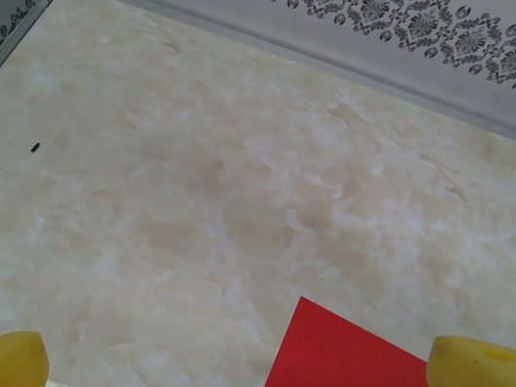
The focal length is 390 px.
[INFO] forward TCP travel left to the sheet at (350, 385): 15.4 centimetres
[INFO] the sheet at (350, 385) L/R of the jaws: right
